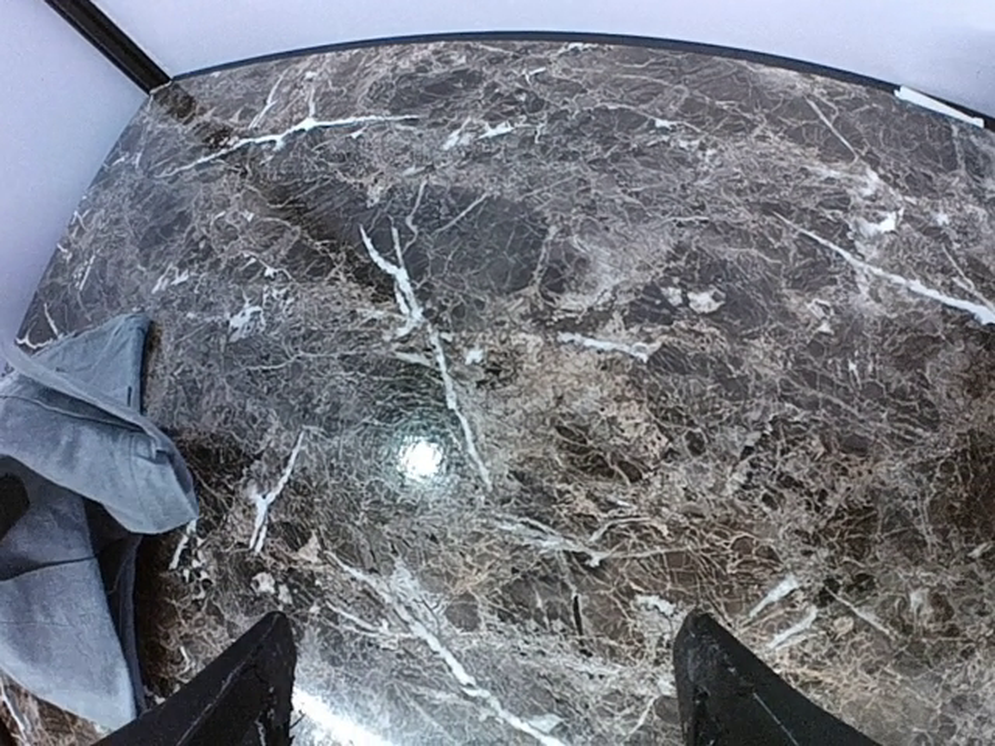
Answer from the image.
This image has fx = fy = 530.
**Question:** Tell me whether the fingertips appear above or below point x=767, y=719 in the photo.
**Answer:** Above.

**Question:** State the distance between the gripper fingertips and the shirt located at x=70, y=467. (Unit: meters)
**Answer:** 0.216 meters.

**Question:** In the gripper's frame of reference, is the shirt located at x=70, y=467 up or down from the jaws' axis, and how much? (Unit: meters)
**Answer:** Down 0.035 meters.

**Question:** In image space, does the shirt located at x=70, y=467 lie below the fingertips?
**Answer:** No.

